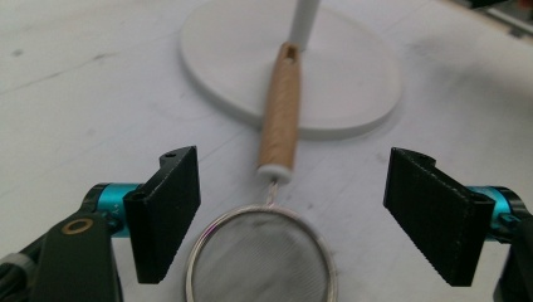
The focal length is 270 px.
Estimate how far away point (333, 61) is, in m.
0.256
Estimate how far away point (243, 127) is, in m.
0.199
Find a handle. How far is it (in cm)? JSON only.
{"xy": [282, 108], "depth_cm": 17.3}
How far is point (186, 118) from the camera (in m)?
0.194
